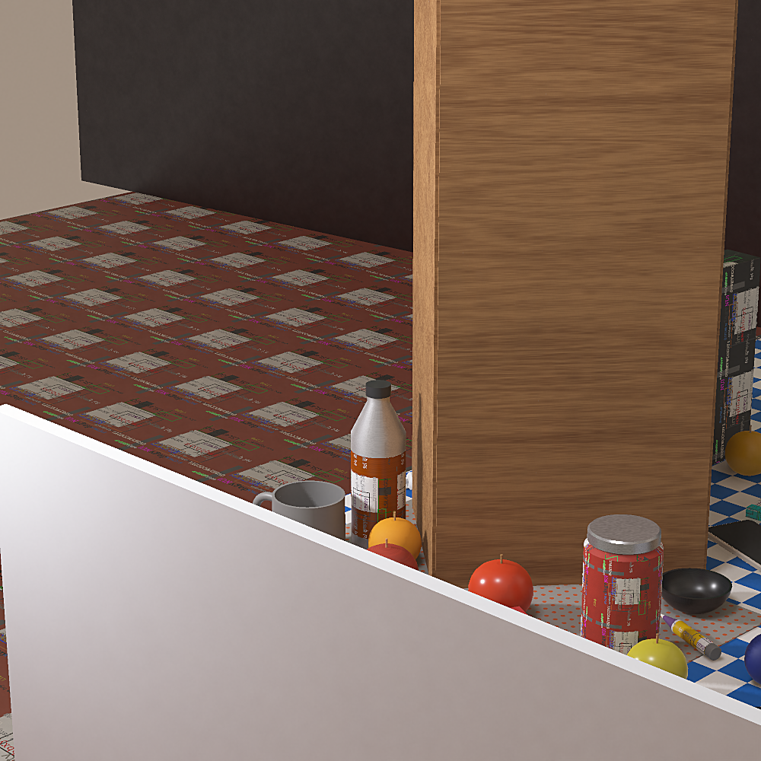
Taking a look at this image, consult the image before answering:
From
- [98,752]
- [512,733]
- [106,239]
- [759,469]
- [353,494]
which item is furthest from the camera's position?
[106,239]

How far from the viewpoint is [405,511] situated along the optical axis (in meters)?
2.49

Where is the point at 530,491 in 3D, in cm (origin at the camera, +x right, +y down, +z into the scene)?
(16.8, 12.5, 224.7)

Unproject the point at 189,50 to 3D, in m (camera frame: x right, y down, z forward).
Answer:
(-0.677, -1.171, 7.120)

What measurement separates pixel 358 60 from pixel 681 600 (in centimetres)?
464.3

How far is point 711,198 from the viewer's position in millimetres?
2152

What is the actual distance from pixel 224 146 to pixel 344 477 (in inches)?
103.09

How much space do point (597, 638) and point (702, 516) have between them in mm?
265

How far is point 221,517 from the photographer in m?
1.89

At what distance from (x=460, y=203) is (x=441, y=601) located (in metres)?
0.58

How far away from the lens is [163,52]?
720.6cm

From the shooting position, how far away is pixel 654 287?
2179 millimetres

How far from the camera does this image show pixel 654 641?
201.8 cm

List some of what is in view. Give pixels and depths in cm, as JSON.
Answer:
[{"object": "marker", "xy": [693, 638], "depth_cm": 213.0}, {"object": "bowl", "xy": [695, 590], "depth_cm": 225.4}]

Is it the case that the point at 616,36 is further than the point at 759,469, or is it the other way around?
the point at 759,469

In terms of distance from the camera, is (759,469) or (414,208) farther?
(759,469)

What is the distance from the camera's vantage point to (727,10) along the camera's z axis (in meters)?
2.09

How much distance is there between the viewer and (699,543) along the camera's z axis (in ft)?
7.49
